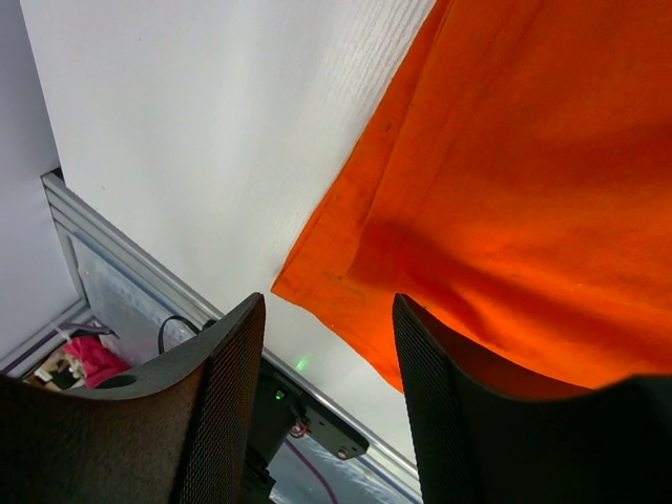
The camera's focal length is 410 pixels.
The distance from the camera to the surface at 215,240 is 31 centimeters.
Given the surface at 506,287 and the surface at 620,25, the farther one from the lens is the surface at 506,287.
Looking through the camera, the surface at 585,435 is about 4 centimeters away.
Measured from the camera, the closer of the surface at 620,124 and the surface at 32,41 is the surface at 620,124.
